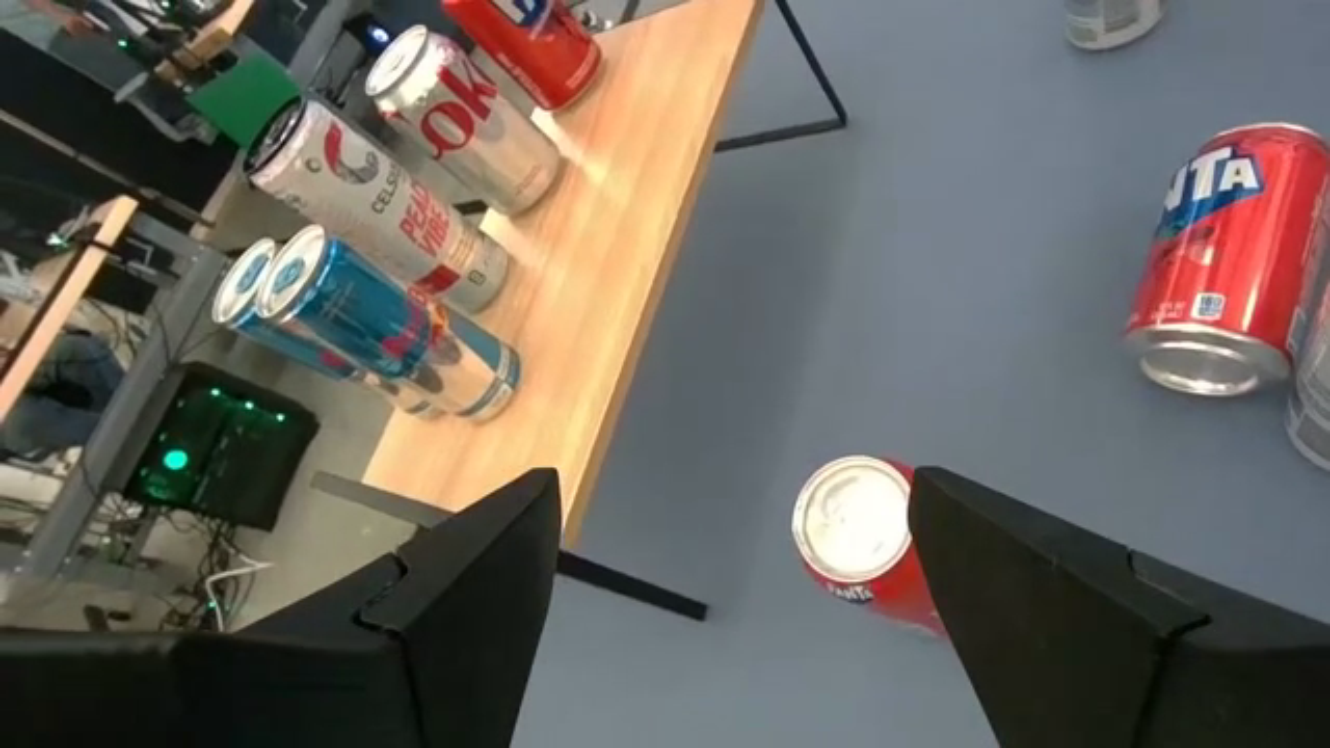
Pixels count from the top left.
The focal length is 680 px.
**Question:** Sweeping the slim blue can at [329, 298] away from the red can at [1216, 321] means moving it which way in the image, left or right?
**Answer:** Left.

**Question:** To put the slim blue can at [329, 298] at the image centre by turning the camera, should the camera turn left or right?
**Answer:** Left.

**Question:** If the red can at [1216, 321] is the target, which direction of camera turn would worsen the aim, left or right?
**Answer:** Left.

